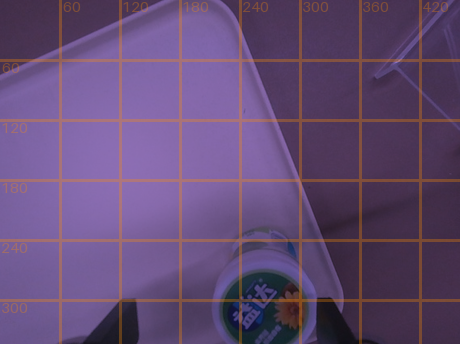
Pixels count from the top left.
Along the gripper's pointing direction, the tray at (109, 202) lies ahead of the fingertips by 8.9 cm.
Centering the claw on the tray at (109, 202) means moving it 9.8 cm to the left and 3.6 cm up.
